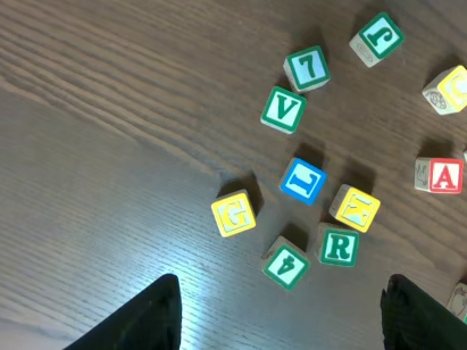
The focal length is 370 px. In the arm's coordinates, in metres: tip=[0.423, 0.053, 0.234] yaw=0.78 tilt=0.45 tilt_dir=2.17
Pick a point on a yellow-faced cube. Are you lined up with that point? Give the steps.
Yellow-faced cube: pixel (232, 209)
Going straight down, the gripper lands at: (253, 199)
Offset right in the image ≈ -0.018 m
Offset up in the image ≈ -0.006 m
Image right, in the arm's axes = (cos(yaw), sin(yaw)) = (cos(0.78), sin(0.78)) = (0.711, 0.703)
Image up, in the arm's axes = (-sin(yaw), cos(yaw)) = (-0.703, 0.711)
Move = offset right × image right + offset up × image up = -0.018 × (0.711, 0.703) + (-0.006) × (-0.703, 0.711) = (-0.009, -0.017) m
Target = tip + move = (0.423, 0.053) + (-0.009, -0.017) = (0.414, 0.036) m
Distance to move = √((-0.009)² + (-0.017)²) = 0.019 m
Lined up (within 0.02 m)? 0.019 < 0.02, so yes
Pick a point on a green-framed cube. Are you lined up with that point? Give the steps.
Green-framed cube: pixel (284, 108)
Going straight down, the gripper lands at: (253, 199)
Offset right in the image ≈ 0.024 m
Offset up in the image ≈ 0.078 m
Image right, in the arm's axes = (cos(yaw), sin(yaw)) = (cos(0.78), sin(0.78)) = (0.711, 0.703)
Image up, in the arm's axes = (-sin(yaw), cos(yaw)) = (-0.703, 0.711)
Move = offset right × image right + offset up × image up = 0.024 × (0.711, 0.703) + 0.078 × (-0.703, 0.711) = (-0.038, 0.072) m
Target = tip + move = (0.423, 0.053) + (-0.038, 0.072) = (0.385, 0.125) m
Distance to move = √((-0.038)² + 0.072²) = 0.081 m
Lined up (within 0.02 m)? 0.081 ≥ 0.02, so no
